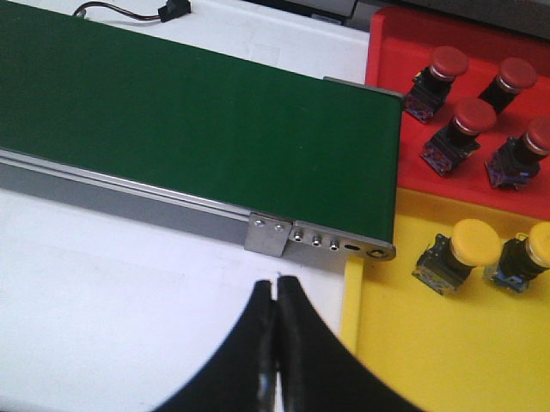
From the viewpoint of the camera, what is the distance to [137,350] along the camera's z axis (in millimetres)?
326

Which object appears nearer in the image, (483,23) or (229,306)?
(229,306)

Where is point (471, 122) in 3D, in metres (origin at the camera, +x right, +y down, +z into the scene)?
(0.177, -0.066, 0.378)

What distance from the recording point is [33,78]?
35.3 cm

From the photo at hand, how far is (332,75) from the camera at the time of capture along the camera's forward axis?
1.606 ft

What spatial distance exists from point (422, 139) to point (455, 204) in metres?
0.097

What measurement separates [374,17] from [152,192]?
0.353m

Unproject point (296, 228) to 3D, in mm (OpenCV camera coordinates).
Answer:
(18, 25, 322)

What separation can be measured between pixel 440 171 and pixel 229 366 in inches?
15.94

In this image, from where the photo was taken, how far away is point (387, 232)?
0.322m

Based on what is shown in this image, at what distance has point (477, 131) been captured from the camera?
0.380 metres

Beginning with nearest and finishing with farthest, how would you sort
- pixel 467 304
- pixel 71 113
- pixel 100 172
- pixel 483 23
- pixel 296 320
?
pixel 296 320 → pixel 100 172 → pixel 71 113 → pixel 467 304 → pixel 483 23

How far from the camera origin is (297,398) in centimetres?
6.4

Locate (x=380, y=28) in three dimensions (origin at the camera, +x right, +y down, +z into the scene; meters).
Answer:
(0.127, -0.196, 0.499)

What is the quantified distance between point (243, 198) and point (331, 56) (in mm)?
265

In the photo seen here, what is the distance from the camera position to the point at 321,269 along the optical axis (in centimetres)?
37.7

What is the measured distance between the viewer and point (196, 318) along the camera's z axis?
344 millimetres

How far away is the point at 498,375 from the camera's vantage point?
345 mm

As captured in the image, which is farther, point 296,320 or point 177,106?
point 177,106

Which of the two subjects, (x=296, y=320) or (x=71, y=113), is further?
(x=71, y=113)

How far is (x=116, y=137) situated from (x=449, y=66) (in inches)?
12.32

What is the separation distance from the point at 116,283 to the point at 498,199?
13.66 inches

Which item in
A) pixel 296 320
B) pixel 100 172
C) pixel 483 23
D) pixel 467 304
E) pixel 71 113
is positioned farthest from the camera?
pixel 483 23
